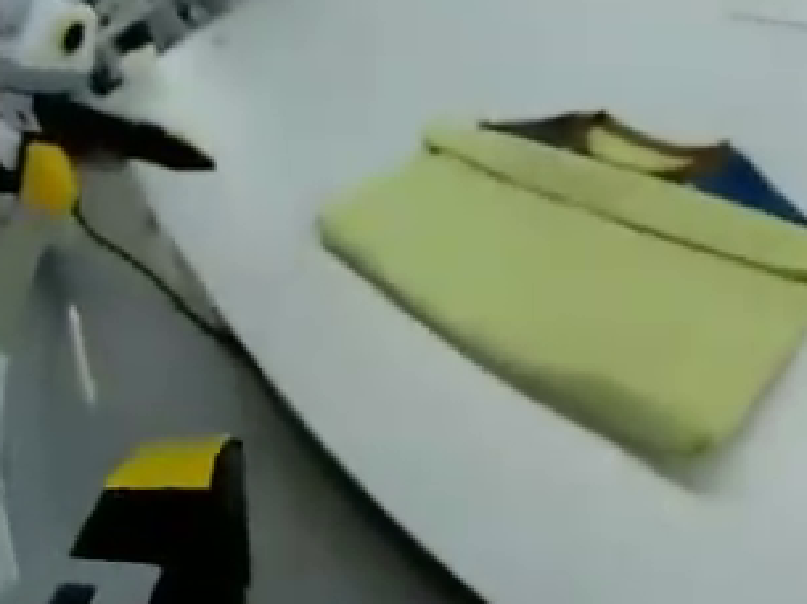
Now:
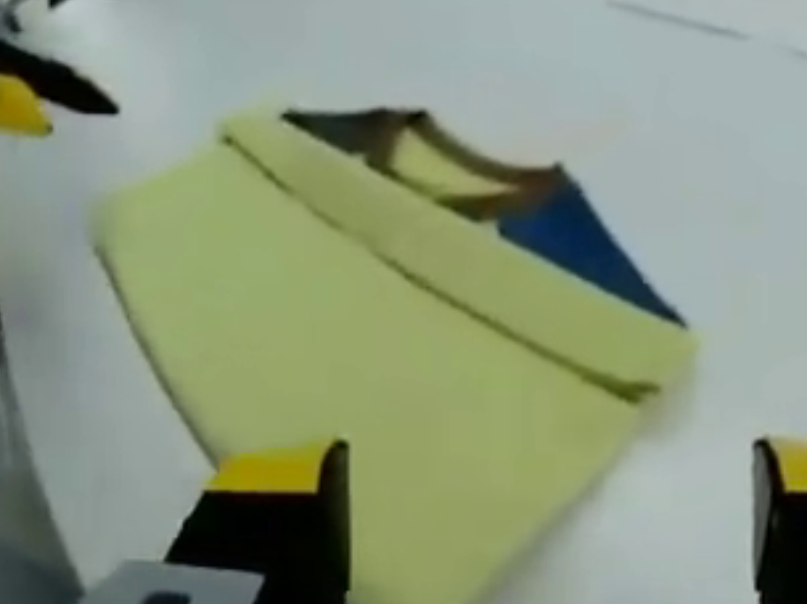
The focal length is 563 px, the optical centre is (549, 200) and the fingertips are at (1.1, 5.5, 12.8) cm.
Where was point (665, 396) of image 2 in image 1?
out of view
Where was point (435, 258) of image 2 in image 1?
[657, 211]
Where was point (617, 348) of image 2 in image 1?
[798, 252]
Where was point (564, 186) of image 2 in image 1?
[732, 156]
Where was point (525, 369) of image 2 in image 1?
[737, 276]
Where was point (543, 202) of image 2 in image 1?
[720, 167]
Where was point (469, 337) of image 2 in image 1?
[695, 260]
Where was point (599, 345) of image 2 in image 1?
[784, 253]
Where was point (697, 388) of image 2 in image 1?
out of view
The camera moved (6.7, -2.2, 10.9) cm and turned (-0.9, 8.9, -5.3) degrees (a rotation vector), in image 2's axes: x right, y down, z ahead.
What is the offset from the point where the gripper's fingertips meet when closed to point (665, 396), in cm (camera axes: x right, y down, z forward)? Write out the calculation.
In image 1: out of view, so can't triangulate
Depth by eye ≈ 20.9 cm
Right of the camera ≈ 4.6 cm
Down from the camera ≈ 7.7 cm
Offset = (right, down, depth) - fingertips = (4.6, 7.7, 20.9) - (1.1, 5.5, 12.8) = (3.5, 2.2, 8.1) cm
Would the fingertips close on that exact spot? no
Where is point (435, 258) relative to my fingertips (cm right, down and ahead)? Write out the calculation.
In image 1: (657, 211)
Lens distortion: small
With the camera's turn undone = (657, 211) rotated by (0.9, -8.9, 5.3) degrees = (567, 208)
Shift in x = 567 - 435 = 132 px
Pixels from centre = 567 - 549 = 18 px
Depth = (focal length * move right - pixels from centre * move ahead) / shift = (563 * 6.7 - 18 * 10.9) / 132 = (3772.1 - 196.2) / 132 = 3575.9 / 132 = 27.1 cm
Right of the camera = (x - centre x) * depth / focal length = (435 - 549) * 27.1 / 563 = -5.5 cm
Down from the camera = (y - centre y) * depth / focal length = (258 - 200) * 27.1 / 563 = 2.8 cm
Offset = (right, down, depth) - fingertips = (-5.5, 2.8, 27.1) - (1.1, 5.5, 12.8) = (-6.6, -2.7, 14.3) cm
Would the fingertips close on that exact spot? no
